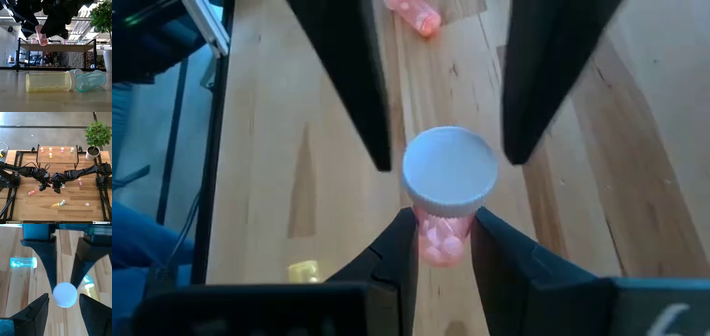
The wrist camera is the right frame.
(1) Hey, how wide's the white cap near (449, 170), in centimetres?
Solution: 2.4 centimetres
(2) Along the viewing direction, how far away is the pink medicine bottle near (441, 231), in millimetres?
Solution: 99 millimetres
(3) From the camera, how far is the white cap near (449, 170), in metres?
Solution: 0.080 metres
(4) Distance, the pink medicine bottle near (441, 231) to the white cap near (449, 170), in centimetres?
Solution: 2.8 centimetres
